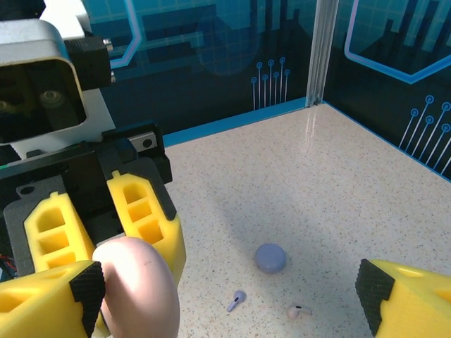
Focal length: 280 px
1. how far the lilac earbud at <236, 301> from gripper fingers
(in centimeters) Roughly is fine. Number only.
34
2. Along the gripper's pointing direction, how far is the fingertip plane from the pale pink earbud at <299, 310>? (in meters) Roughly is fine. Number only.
0.19
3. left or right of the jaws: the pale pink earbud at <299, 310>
right
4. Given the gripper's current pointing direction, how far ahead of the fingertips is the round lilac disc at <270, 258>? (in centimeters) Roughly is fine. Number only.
26
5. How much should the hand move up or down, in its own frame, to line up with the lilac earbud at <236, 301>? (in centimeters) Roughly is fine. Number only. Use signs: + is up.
-27
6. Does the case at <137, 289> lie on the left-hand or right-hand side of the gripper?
left
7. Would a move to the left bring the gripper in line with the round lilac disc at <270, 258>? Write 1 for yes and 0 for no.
0
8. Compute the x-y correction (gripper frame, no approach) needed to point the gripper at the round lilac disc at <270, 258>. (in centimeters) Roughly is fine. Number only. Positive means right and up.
7, -24
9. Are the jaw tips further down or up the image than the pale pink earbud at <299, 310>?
up
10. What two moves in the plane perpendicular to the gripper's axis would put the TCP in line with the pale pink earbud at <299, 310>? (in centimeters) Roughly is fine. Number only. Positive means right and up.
10, -27
